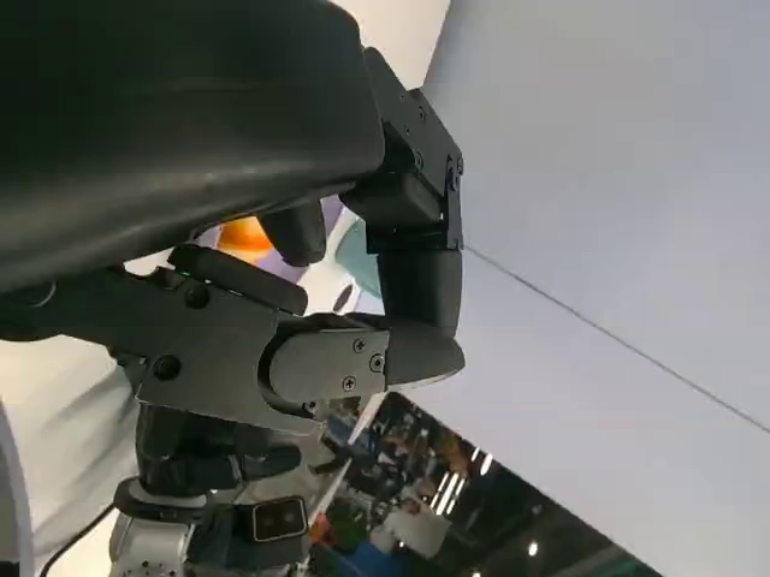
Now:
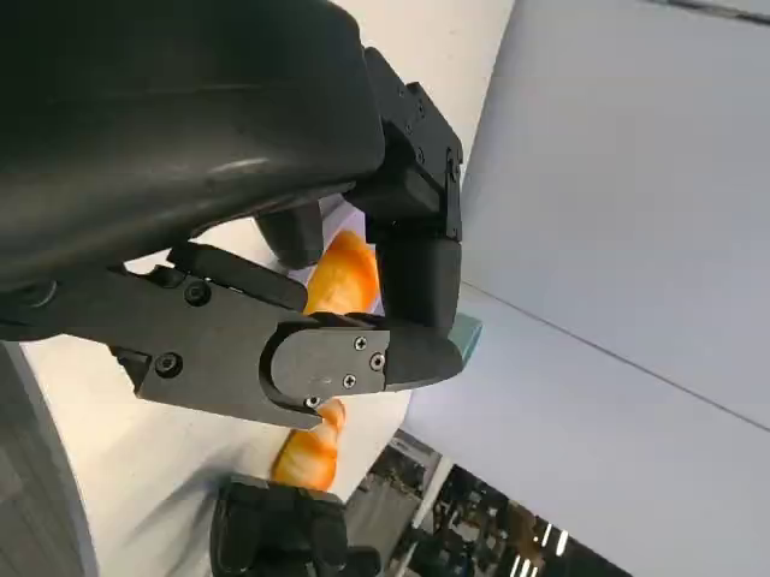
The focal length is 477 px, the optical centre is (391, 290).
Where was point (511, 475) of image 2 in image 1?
[442, 395]
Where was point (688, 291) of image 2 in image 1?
[621, 233]
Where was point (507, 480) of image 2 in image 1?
[438, 399]
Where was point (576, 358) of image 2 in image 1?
[512, 290]
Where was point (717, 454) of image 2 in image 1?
[624, 385]
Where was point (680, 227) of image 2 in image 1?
[622, 171]
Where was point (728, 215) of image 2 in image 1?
[666, 163]
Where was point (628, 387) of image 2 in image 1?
[556, 320]
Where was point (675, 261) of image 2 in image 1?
[613, 203]
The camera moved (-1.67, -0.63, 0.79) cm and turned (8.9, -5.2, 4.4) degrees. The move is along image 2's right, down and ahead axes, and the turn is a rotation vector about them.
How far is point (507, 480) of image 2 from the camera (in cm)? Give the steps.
In image 1: (438, 399)
Lens distortion: small
With the camera's turn undone = (438, 399) rotated by (-8.9, 5.2, -4.4) degrees = (498, 477)
Disparity in x = 498 - 507 = -9 px, too small to triangulate
Depth by eye ≈ 87.1 cm
